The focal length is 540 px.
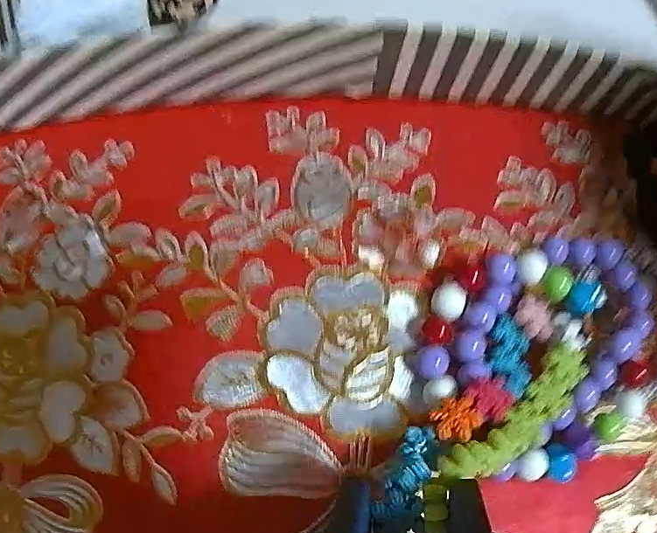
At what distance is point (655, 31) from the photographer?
0.24 m

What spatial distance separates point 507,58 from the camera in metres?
0.17

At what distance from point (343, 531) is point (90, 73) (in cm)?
15.9

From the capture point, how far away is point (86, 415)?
13.8 cm

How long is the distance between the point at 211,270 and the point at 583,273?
0.12 meters

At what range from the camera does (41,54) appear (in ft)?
0.49

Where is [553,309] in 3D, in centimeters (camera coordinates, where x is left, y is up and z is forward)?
(-6.4, -1.1, 14.6)

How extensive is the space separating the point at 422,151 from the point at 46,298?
132 mm

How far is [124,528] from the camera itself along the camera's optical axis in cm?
12.6

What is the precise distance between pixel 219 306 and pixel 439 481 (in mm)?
79

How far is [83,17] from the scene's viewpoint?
0.16 m

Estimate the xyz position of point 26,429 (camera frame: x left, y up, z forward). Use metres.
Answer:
(0.090, -0.042, 0.135)

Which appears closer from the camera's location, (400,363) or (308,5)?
(400,363)

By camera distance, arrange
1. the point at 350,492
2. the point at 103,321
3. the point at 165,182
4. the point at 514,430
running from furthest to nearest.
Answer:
the point at 165,182 > the point at 103,321 > the point at 514,430 > the point at 350,492

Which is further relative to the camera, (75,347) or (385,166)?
(385,166)

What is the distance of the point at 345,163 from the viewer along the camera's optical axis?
0.586ft

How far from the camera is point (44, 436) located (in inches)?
5.31

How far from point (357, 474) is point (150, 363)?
0.216ft

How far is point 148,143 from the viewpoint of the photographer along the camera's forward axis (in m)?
0.18

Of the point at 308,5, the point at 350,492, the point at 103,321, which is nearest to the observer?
the point at 350,492

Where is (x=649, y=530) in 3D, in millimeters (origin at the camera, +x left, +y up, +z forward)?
(-100, -80, 131)

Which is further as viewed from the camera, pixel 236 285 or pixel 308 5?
pixel 308 5

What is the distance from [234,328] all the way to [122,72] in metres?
0.10
